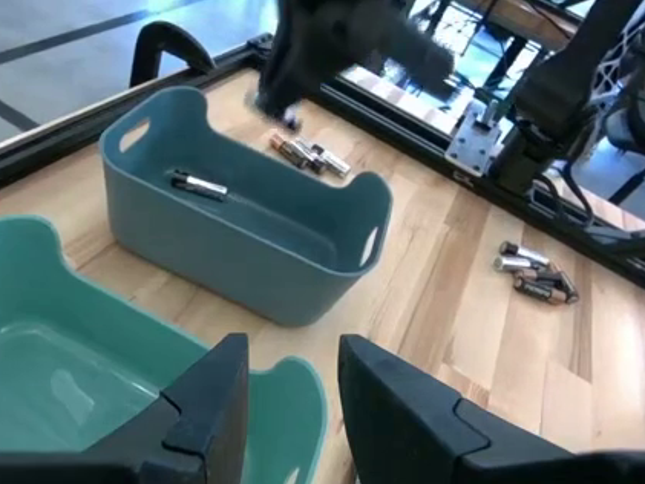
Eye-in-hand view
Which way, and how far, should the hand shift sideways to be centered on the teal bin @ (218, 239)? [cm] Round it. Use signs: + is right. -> -3
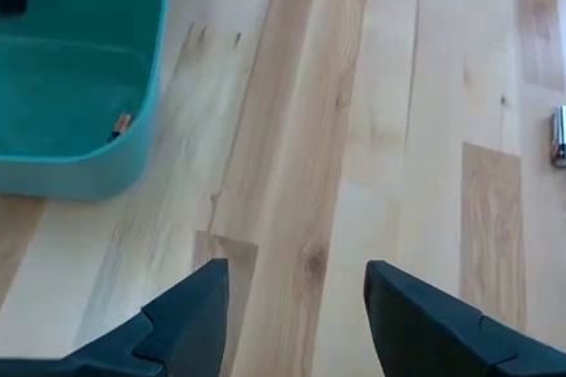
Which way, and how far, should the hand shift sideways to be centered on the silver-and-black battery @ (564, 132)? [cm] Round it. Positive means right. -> 21
